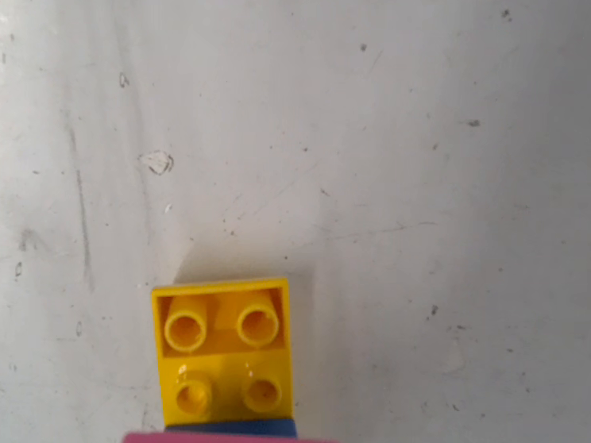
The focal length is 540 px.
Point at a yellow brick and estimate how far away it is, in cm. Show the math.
Pixel: (220, 324)
Edges: (157, 357), (289, 347)
Span in pixels = sqrt((289 - 157)^2 + (357 - 347)^2) = 132 px
Physical span ≈ 3.0 cm
Depth = focal length * physical span / span in pixels = 540 * 3.0 / 132 = 12.3 cm
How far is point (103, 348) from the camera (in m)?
0.144
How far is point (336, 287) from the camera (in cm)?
14.0
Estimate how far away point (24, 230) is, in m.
0.136
